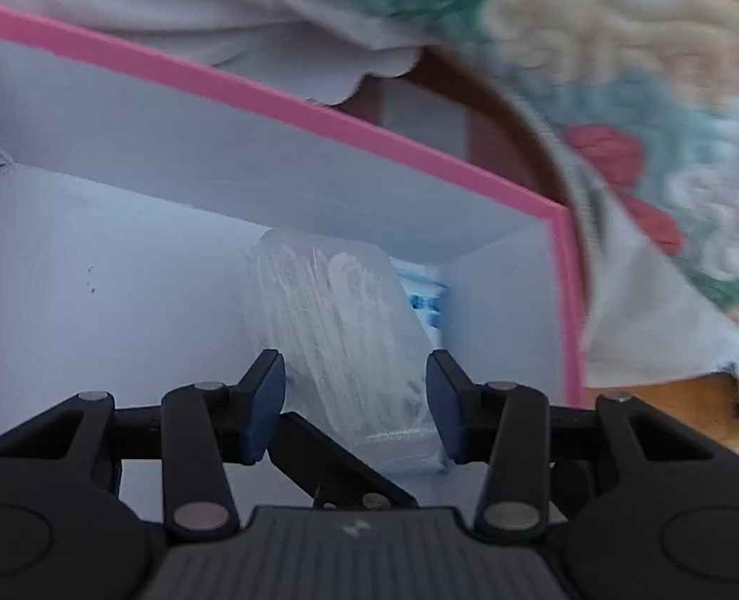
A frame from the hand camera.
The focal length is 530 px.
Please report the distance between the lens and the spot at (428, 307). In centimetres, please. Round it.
Depth: 31 centimetres.
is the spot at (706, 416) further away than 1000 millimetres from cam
no
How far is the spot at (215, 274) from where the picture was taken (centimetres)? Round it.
It's about 26 centimetres away.
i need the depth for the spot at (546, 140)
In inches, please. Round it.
I'd estimate 10 inches.
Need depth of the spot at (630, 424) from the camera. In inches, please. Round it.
3 inches from the camera.
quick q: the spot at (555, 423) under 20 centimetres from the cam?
yes
